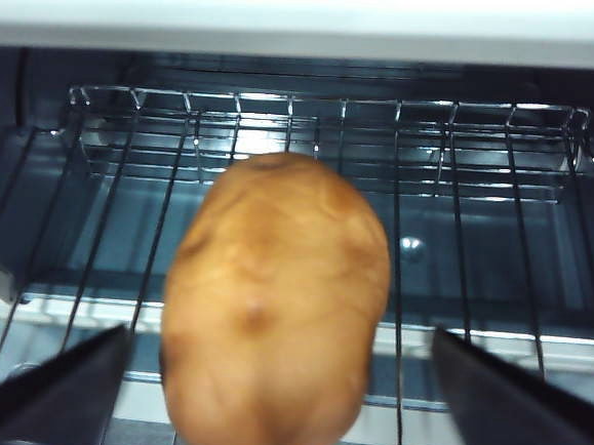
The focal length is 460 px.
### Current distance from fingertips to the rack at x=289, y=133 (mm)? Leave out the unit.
162

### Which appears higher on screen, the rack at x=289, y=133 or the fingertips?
the rack at x=289, y=133

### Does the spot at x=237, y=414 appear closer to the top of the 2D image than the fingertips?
no

